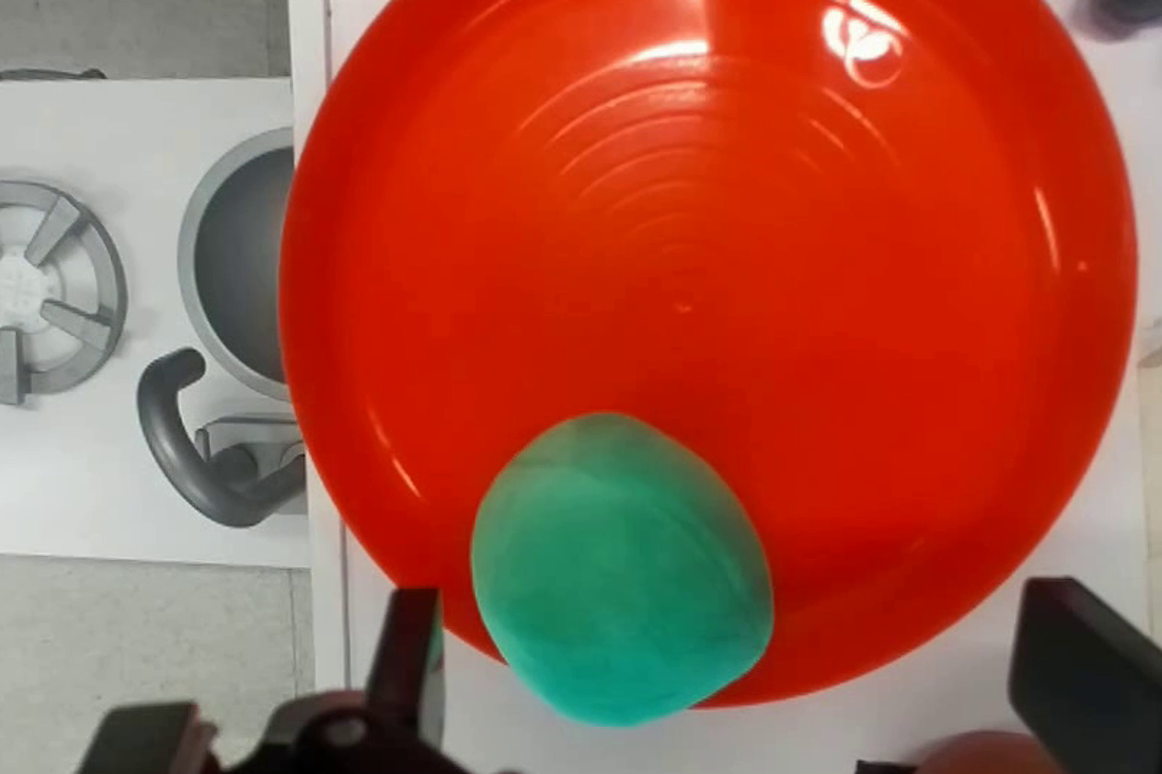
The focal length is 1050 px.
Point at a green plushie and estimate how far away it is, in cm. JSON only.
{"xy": [622, 573], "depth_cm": 19.6}
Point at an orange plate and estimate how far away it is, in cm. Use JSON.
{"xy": [817, 322], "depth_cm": 24.0}
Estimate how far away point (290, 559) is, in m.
0.669
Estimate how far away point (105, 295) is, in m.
0.644
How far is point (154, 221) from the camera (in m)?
0.638
